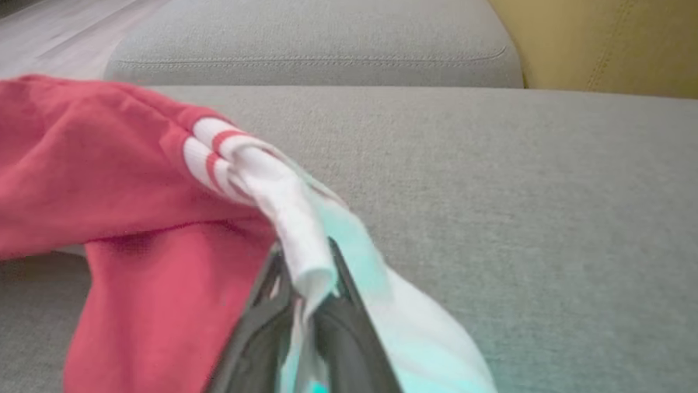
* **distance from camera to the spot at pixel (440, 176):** 19.2 cm
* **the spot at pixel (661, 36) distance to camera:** 37.0 cm
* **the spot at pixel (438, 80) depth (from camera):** 45.5 cm
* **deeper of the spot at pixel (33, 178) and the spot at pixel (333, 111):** the spot at pixel (333, 111)
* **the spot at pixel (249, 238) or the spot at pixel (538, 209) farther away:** the spot at pixel (538, 209)
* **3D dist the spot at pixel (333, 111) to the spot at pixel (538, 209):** 13.6 cm
